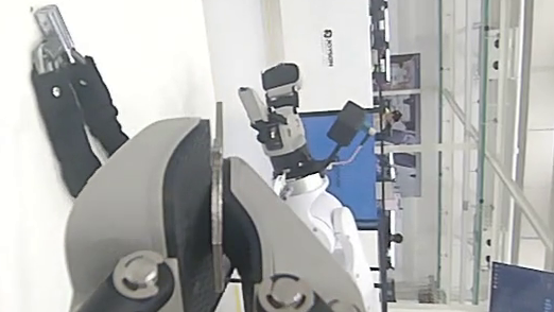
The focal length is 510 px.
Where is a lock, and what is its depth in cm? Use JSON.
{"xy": [67, 107], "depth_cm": 39.3}
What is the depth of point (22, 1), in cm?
38.5
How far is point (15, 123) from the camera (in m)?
0.36
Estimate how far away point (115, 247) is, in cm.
9.9
